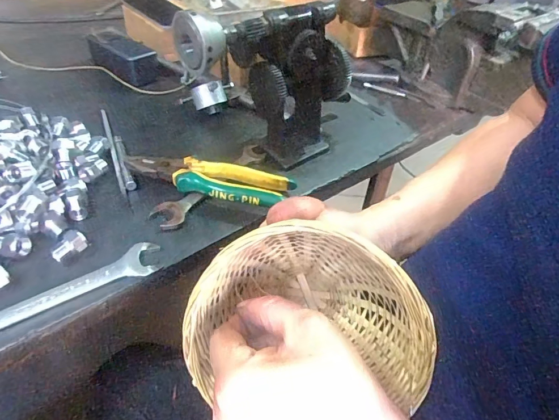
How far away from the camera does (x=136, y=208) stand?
40.3 centimetres

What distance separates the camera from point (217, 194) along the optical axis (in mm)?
409

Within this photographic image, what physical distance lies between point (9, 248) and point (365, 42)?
2.303 feet

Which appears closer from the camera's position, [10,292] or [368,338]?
[368,338]

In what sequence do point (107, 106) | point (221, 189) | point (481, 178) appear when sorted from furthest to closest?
point (107, 106), point (221, 189), point (481, 178)

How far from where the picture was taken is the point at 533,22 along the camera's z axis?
1.748ft

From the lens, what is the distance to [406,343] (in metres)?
0.246

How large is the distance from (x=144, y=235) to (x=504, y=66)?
59.2cm

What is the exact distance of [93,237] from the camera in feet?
1.223

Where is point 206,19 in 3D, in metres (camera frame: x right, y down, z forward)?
(-0.065, -0.168, 0.338)

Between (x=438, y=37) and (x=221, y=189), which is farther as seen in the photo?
(x=438, y=37)

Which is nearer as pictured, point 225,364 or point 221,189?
point 225,364

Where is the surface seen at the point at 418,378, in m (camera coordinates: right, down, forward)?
(0.082, 0.099, 0.226)

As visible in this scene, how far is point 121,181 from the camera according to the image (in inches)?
16.96

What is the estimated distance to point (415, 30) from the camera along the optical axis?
65.8cm

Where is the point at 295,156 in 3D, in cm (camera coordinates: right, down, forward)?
(2.0, -7.0, 50.1)

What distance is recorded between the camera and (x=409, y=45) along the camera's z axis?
672 mm

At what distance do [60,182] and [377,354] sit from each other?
354 millimetres

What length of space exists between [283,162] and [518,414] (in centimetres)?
34.6

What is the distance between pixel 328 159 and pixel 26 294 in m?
0.363

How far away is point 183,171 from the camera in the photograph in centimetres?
42.1

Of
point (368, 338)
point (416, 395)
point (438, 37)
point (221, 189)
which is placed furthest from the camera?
point (438, 37)

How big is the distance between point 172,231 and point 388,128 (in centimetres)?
38.3
